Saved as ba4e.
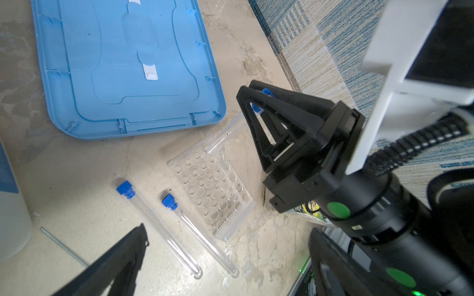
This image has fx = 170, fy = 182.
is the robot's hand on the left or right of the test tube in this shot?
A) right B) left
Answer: A) right
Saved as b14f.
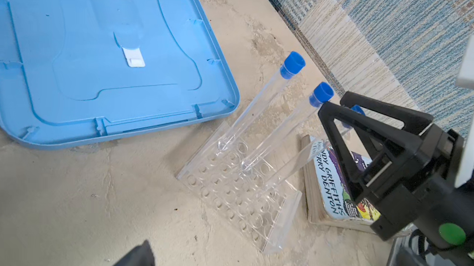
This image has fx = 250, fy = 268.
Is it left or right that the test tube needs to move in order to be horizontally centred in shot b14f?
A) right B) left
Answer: B) left
